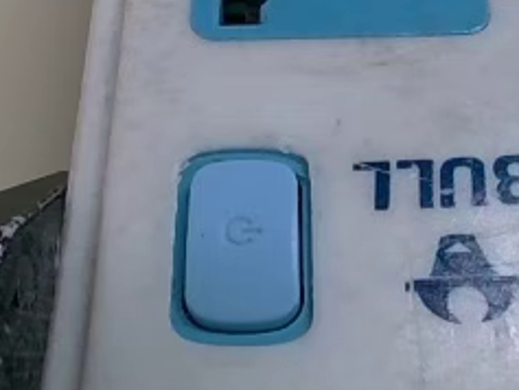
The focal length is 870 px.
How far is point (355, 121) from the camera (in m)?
0.086
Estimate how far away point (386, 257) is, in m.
0.077
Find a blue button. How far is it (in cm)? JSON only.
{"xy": [244, 246], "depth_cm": 7.6}
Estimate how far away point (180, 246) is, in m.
0.079
